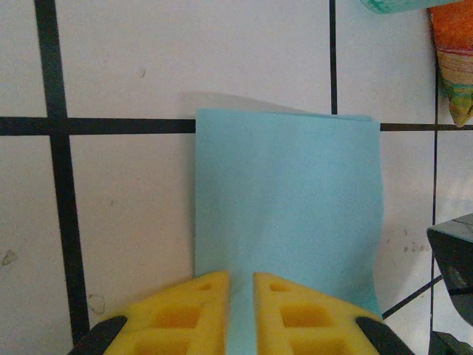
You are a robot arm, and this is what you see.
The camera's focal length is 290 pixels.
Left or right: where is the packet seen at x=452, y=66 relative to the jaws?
Right.
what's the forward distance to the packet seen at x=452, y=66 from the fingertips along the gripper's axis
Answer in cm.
Approx. 10.6 cm.
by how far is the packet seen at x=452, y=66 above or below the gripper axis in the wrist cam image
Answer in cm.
Up 5.6 cm.
